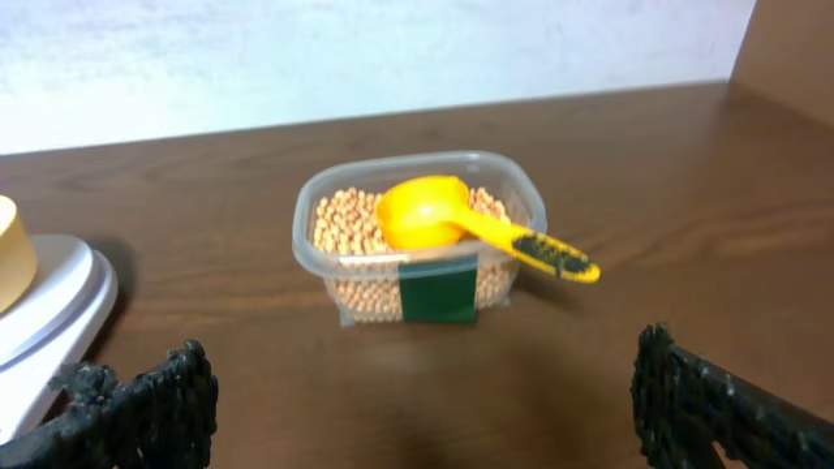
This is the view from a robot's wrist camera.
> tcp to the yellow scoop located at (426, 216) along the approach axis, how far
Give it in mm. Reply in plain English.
I'd say 182 mm.
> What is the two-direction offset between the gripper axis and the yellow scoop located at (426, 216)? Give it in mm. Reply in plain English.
To center the yellow scoop located at (426, 216) on the tool axis, the gripper moves 8 mm to the right and 34 mm down.
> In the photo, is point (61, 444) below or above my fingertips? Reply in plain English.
Point (61, 444) appears below the fingertips in the photo.
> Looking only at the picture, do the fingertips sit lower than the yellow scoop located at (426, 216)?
Yes.
